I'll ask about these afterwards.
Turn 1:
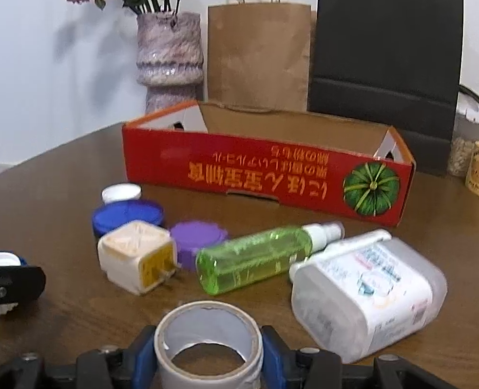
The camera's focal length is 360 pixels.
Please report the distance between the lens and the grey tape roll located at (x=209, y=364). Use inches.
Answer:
7.2 inches
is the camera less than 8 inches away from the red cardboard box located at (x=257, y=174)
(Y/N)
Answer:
N
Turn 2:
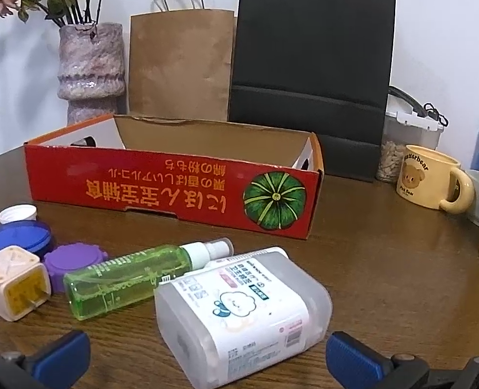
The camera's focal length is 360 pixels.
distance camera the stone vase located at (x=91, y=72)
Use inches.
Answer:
23.4 inches
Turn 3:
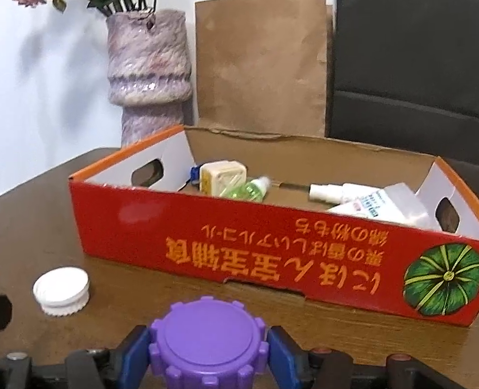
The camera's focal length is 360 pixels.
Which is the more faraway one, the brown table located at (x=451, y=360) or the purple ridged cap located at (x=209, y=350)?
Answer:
The brown table
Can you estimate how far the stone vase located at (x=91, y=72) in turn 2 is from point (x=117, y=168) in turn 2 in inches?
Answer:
13.5 inches
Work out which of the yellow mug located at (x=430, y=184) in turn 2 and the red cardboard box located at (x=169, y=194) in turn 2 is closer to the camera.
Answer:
The red cardboard box
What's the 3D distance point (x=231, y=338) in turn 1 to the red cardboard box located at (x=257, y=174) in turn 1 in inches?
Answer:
10.1 inches
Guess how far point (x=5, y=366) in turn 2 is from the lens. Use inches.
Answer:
2.7 inches
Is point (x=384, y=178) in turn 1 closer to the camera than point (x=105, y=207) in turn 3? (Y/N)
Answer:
N
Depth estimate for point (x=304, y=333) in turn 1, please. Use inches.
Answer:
8.3 inches
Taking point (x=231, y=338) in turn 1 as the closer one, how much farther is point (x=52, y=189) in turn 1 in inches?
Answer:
10.7 inches
